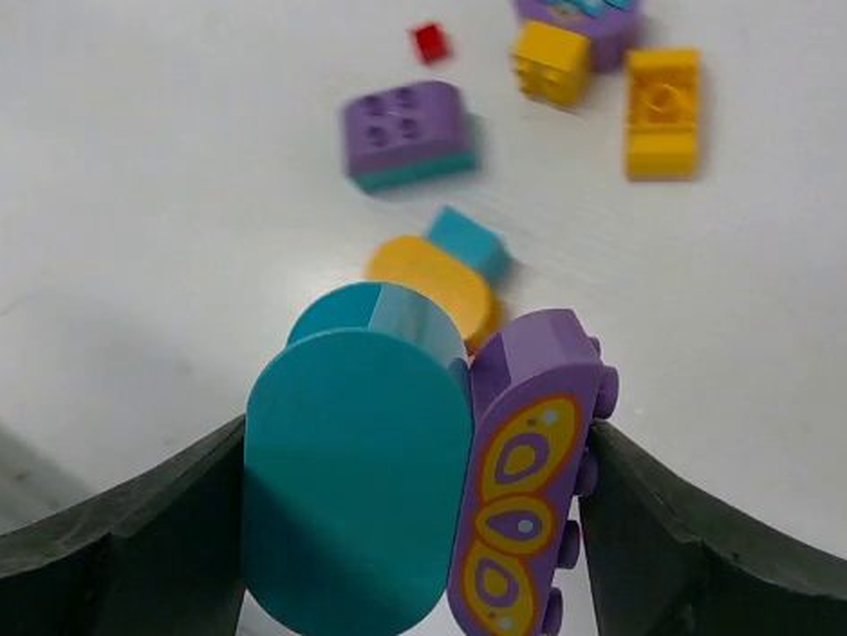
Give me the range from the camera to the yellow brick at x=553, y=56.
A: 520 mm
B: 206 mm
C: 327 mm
C
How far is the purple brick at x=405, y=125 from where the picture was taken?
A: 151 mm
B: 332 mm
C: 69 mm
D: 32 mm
B
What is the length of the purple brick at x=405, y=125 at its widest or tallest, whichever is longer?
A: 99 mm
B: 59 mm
B
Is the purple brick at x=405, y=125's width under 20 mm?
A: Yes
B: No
B
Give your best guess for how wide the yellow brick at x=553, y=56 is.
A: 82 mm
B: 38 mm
B
